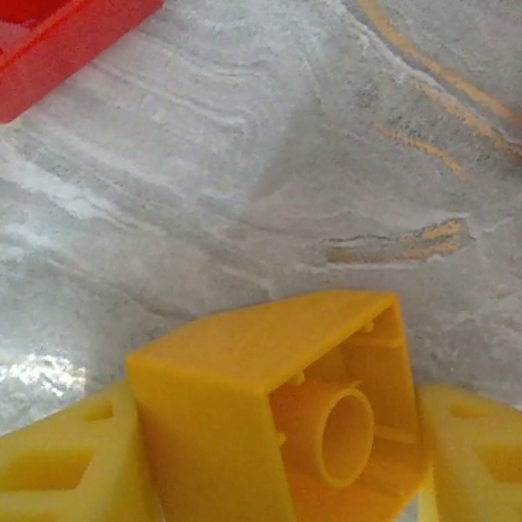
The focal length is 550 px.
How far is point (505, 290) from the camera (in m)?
0.094
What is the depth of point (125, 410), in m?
0.081
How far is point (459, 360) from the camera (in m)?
0.095
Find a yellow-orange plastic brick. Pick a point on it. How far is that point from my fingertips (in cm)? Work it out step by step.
Where the fingertips would meet: pixel (286, 414), depth ≈ 9.3 cm
Yellow-orange plastic brick: pixel (280, 420), depth ≈ 7.1 cm
Forward = object depth - fingertip depth = 7.1 - 9.3 = -2.2 cm
Right of the fingertips ≈ -0.1 cm
Down from the fingertips ≈ -0.8 cm
Total distance = √(forward² + right² + down²) = √((-2.2)² + (-0.1)² + (-0.8)²) = 2.3 cm
